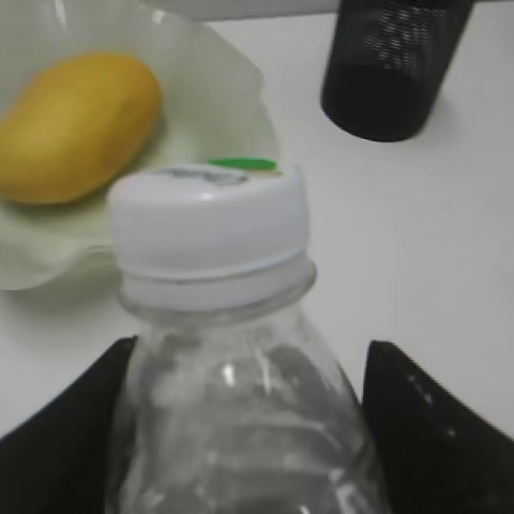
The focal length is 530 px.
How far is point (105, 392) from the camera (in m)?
0.093
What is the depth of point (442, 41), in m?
0.309
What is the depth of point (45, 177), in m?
0.259
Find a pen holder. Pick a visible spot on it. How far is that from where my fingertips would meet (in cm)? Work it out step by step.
Where the fingertips would meet: at (251, 377), depth ≈ 12.0 cm
Pen holder: at (393, 45), depth ≈ 31.0 cm
Ahead = object depth − fingertip depth = 31.0 − 12.0 = 19.0 cm
Right of the fingertips ≈ 8.6 cm
Down from the fingertips ≈ -14.5 cm
Straight-line distance = √(ahead² + right² + down²) = √(19.0² + 8.6² + (-14.5)²) = 25.4 cm
